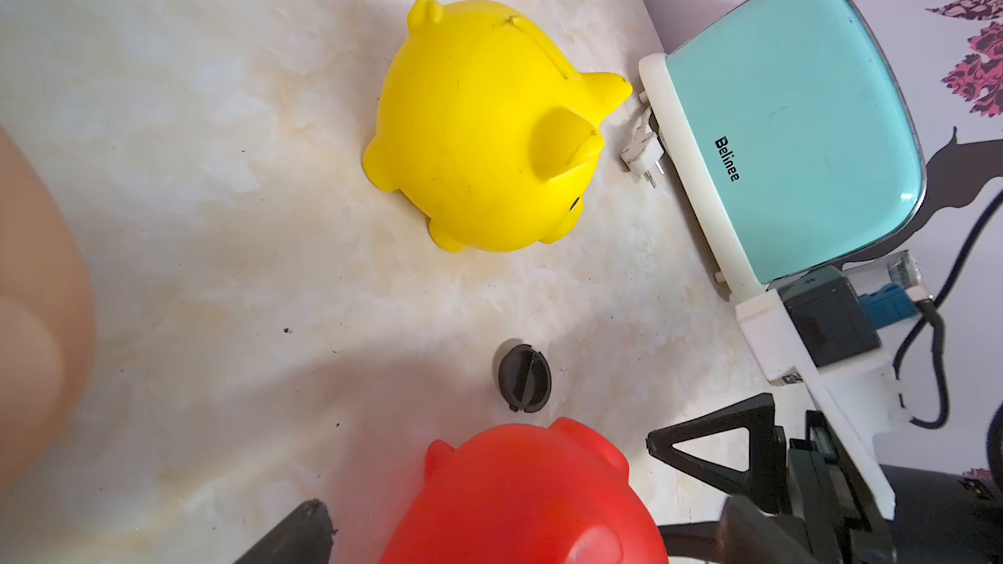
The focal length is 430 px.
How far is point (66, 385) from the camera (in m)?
0.080
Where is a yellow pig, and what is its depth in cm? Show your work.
Pixel: (487, 143)
Opposite edges: (382, 89), (592, 175)
Span in the image = √((592 − 382)² + (175 − 89)²) = 227 px
Actual span ≈ 10.4 cm
Depth = focal length × actual span ÷ span in the image = 430 × 10.4 ÷ 227 = 19.7 cm
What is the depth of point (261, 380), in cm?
17.3
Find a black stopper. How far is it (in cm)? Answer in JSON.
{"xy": [525, 379], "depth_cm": 25.6}
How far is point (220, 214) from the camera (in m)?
0.180
